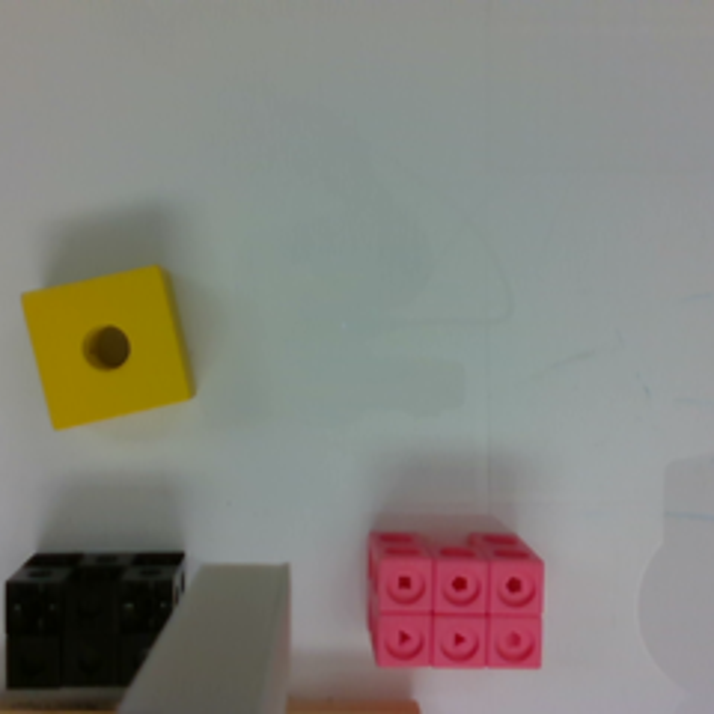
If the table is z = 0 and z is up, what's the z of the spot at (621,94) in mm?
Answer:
It's 0 mm up.
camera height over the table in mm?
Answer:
It's 356 mm up.
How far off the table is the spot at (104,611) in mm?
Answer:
Its height is 36 mm.
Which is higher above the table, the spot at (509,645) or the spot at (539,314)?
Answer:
The spot at (509,645) is higher.
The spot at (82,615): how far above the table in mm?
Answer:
Its height is 35 mm.
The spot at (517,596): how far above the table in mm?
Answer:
It's 38 mm up.
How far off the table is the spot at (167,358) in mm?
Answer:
Its height is 28 mm.
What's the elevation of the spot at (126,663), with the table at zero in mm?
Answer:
It's 37 mm up.
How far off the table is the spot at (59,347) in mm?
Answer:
Its height is 29 mm.
